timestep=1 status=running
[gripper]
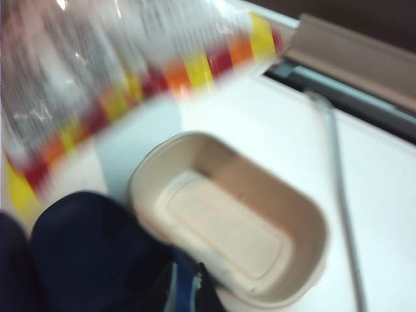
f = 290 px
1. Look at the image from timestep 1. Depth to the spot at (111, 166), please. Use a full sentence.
The distance from the camera to the spot at (111, 166) is 348 millimetres.
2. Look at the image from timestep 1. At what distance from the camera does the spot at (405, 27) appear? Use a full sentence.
The camera is separated from the spot at (405, 27) by 407 millimetres.
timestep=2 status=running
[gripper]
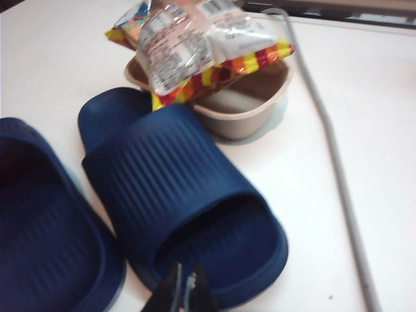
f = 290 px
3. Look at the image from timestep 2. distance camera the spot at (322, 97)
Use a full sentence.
The camera is separated from the spot at (322, 97) by 334 millimetres.
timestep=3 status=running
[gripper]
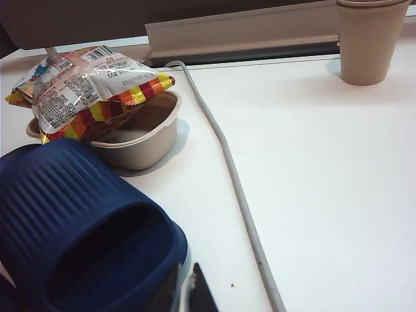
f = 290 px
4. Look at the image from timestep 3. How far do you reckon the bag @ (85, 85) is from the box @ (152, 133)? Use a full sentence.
The distance separating the bag @ (85, 85) and the box @ (152, 133) is roughly 75 millimetres.
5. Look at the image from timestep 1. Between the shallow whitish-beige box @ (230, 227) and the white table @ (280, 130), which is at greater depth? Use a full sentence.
Of the shallow whitish-beige box @ (230, 227) and the white table @ (280, 130), the more remote from the camera is the white table.
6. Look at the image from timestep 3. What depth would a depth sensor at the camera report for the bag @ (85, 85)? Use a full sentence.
The bag @ (85, 85) is at a depth of 276 millimetres.
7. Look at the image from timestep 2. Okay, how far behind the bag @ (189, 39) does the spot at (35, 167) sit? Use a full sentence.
The difference in camera distance, the spot at (35, 167) minus the bag @ (189, 39), is 40 millimetres.
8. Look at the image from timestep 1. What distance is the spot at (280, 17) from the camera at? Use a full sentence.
The distance between the lens and the spot at (280, 17) is 526 millimetres.
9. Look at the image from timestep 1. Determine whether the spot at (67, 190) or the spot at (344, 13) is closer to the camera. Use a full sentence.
Depth-wise, of the spot at (67, 190) and the spot at (344, 13), the nearer is the spot at (67, 190).
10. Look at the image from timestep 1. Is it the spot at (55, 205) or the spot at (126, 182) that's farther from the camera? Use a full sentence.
Looking at the spot at (55, 205) and the spot at (126, 182), the one further back is the spot at (126, 182).
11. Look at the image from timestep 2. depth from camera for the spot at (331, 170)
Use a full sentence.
The camera sees the spot at (331, 170) at a depth of 269 millimetres.
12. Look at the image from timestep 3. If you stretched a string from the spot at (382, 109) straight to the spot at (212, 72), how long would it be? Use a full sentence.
The actual distance between the spot at (382, 109) and the spot at (212, 72) is close to 264 millimetres.
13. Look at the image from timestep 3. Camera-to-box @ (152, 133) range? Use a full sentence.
Seen from the camera, the box @ (152, 133) lies at a depth of 290 millimetres.
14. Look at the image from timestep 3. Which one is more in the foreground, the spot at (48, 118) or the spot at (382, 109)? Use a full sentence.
Comparing how far the spot at (48, 118) and the spot at (382, 109) are from the camera, the nearer is the spot at (48, 118).
